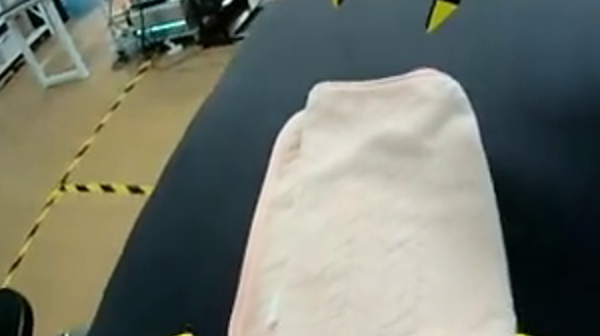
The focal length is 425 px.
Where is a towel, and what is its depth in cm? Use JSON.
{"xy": [383, 238], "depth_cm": 34.5}
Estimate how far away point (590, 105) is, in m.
0.443
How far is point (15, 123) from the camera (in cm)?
222.1
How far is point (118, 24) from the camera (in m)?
2.535
